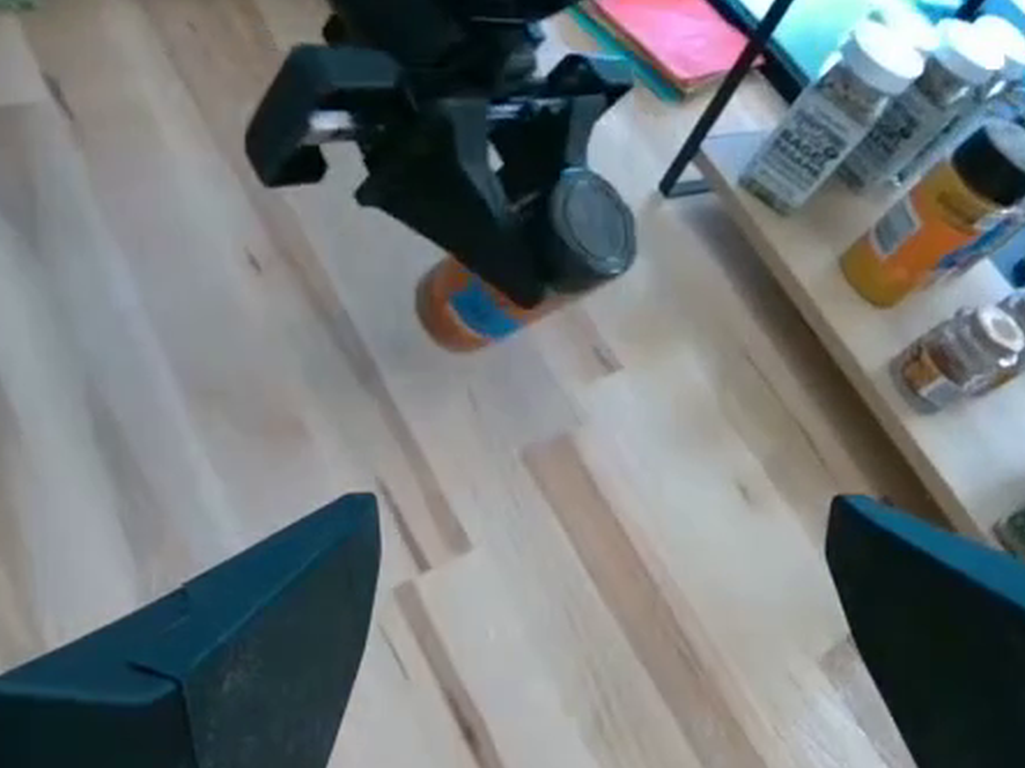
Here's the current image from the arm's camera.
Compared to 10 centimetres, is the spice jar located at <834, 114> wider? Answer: no
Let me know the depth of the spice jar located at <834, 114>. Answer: The spice jar located at <834, 114> sits about 41.5 centimetres away.
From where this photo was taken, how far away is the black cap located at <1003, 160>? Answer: That's 38.1 centimetres.
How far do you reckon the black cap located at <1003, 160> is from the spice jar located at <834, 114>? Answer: I'd say 8.9 centimetres.
